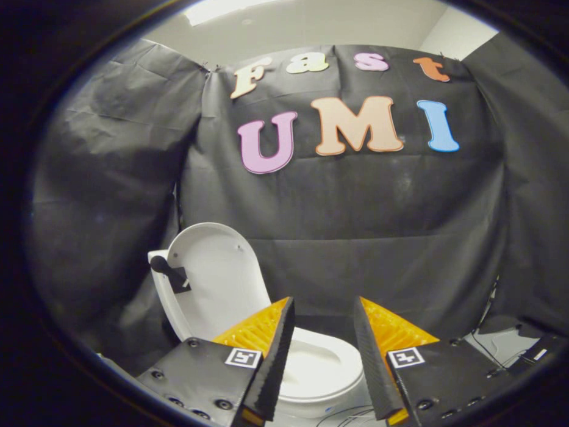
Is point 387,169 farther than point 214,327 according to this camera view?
Yes

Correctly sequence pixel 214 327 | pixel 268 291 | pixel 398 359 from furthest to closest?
pixel 268 291 → pixel 214 327 → pixel 398 359

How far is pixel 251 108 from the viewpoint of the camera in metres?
0.85

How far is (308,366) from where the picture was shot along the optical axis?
0.45 metres

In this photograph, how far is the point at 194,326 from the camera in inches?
16.37

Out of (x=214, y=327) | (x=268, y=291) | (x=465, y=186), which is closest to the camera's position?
(x=214, y=327)

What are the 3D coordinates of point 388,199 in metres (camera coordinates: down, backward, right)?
(-0.062, -0.632, 0.362)

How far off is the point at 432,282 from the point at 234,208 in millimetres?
907

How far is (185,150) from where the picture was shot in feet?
2.99

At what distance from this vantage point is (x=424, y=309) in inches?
22.87

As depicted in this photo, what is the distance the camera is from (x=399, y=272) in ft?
2.06

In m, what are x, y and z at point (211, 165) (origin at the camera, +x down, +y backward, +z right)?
(-0.272, -0.925, -0.373)

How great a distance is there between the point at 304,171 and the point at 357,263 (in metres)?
0.45

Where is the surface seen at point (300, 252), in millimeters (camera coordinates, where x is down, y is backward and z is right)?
(174, -758, 58)

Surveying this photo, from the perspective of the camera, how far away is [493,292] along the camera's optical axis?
46.0 cm

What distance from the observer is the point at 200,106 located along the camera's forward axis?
3.024ft

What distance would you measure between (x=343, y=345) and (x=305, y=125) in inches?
34.47

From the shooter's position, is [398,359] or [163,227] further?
[163,227]

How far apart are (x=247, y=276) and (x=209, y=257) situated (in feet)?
0.52

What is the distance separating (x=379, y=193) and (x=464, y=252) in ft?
1.48

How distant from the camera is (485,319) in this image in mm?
449

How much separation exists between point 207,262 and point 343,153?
0.61 meters

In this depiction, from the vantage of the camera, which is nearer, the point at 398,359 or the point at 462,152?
the point at 398,359
